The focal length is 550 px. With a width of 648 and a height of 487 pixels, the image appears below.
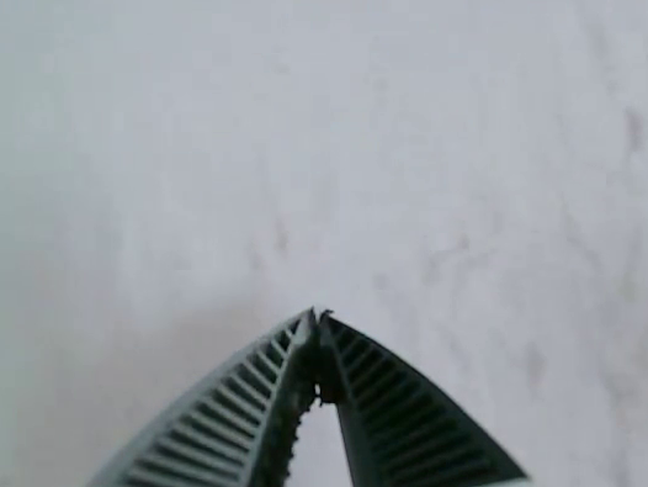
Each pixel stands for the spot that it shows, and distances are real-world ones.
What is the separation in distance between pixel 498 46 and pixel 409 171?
0.058 metres

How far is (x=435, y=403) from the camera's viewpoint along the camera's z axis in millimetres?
97

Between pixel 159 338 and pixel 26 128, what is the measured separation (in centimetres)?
9.2

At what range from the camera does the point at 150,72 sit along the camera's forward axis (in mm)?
199

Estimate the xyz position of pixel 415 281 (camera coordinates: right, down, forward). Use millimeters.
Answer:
(26, 11, 159)

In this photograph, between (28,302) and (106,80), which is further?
(106,80)

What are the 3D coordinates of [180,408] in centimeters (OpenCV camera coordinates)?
(-2.4, 2.8, 9.5)

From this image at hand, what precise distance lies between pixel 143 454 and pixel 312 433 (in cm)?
6.7

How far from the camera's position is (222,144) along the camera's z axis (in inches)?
7.25

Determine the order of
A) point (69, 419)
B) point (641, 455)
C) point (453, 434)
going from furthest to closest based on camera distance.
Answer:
point (69, 419) > point (641, 455) > point (453, 434)

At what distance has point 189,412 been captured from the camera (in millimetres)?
94

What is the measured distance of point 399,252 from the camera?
0.163 metres

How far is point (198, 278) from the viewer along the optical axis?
0.167 metres

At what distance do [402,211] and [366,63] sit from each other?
2.27 inches

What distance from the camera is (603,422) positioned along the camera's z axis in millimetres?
140

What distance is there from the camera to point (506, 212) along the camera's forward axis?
16.4cm

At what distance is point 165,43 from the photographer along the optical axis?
0.203 m

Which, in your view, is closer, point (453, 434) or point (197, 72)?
point (453, 434)

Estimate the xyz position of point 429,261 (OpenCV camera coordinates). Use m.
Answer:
(0.031, 0.005, 0.161)

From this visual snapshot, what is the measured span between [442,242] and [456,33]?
0.079 meters

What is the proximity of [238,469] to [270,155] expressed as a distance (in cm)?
11.4

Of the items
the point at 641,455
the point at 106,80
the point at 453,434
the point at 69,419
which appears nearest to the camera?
the point at 453,434

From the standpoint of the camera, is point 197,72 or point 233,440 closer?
point 233,440
